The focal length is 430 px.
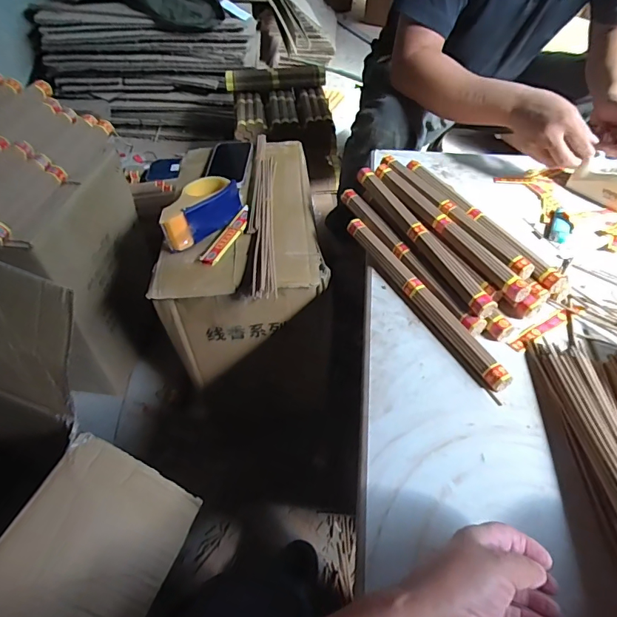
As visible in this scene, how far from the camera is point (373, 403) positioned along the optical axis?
474 mm

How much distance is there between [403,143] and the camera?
863mm

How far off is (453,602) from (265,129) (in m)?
1.204

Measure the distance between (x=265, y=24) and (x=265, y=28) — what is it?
18 millimetres

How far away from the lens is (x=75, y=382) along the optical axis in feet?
2.747

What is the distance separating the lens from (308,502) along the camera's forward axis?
0.866m

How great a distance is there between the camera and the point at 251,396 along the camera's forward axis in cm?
89.9

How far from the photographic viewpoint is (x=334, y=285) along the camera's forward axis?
1.141 m

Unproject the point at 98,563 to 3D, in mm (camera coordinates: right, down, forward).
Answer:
(-206, 250, 419)

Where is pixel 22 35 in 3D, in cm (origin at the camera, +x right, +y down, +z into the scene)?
(-98.7, -94.1, 147.8)

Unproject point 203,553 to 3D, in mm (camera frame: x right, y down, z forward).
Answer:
(-187, 437, 765)

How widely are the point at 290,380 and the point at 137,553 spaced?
0.481 meters

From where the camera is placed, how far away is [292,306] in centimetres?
69.2

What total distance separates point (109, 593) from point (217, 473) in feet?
1.451

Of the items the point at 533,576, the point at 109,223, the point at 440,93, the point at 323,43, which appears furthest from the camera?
the point at 323,43

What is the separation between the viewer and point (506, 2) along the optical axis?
81.5cm

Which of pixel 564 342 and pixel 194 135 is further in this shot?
pixel 194 135

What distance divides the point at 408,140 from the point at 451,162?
11.9 centimetres

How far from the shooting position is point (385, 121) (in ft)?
2.763

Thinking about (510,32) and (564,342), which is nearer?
(564,342)

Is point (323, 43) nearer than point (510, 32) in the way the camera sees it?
No

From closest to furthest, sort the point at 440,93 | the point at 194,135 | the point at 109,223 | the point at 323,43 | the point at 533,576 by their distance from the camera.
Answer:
the point at 533,576 → the point at 440,93 → the point at 109,223 → the point at 194,135 → the point at 323,43

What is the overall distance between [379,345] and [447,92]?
20.11 inches
